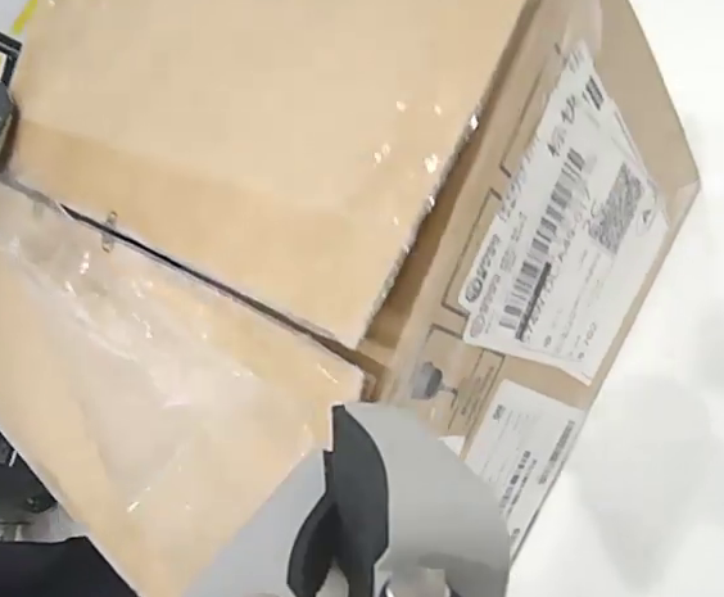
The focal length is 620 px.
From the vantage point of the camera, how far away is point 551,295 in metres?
0.220

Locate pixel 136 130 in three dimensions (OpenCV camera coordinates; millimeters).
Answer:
(-91, -66, 267)

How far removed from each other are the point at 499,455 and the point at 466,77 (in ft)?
0.454

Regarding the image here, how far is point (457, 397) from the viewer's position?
0.199 meters

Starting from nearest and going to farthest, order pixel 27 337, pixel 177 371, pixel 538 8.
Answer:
pixel 538 8 → pixel 177 371 → pixel 27 337

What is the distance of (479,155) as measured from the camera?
6.67 inches

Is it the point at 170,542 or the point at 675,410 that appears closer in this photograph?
the point at 170,542

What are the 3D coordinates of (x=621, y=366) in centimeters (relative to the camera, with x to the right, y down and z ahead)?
(12.1, 3.3, 28.6)

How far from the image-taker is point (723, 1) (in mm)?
294

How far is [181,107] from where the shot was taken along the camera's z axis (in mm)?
249

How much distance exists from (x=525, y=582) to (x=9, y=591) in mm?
921

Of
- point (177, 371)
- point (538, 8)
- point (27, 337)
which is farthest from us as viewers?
point (27, 337)

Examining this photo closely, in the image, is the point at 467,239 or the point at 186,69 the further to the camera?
the point at 186,69

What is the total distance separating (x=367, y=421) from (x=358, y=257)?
0.242 ft

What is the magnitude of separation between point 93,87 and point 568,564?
0.313 metres

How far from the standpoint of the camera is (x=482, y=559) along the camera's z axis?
87 millimetres

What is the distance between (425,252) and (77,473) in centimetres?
18.1

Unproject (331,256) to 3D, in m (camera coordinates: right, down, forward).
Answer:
(-0.008, -0.010, 0.184)

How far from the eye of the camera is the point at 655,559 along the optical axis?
0.843ft

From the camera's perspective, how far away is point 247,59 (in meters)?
0.230

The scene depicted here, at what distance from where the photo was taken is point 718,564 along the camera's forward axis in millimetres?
242

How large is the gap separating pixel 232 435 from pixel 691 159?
0.221 m

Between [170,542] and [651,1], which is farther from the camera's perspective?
[651,1]
